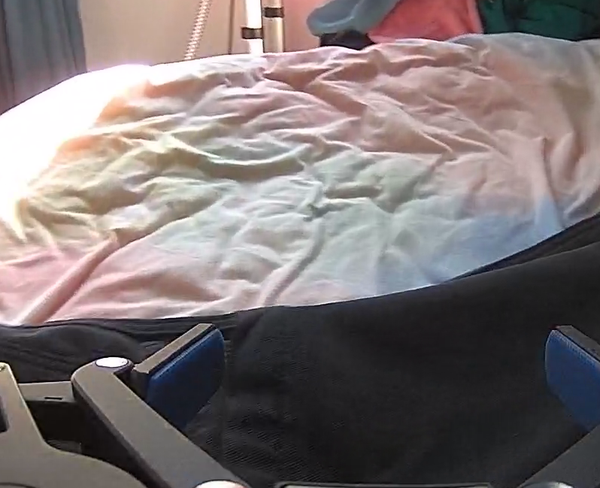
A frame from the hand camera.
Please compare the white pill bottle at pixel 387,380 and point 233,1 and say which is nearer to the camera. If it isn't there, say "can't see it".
can't see it
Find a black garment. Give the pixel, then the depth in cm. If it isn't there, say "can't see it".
456,299, 30.3 cm
